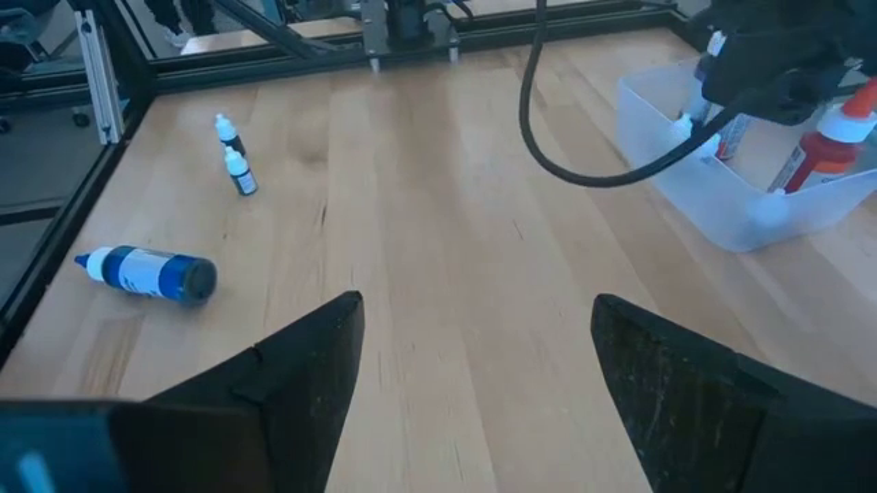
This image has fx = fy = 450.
Query: how far to the red bottle from gripper tips in each direction
(in m) Use signs: + is right and up and forward.
Result: +0.252, +0.002, +0.208
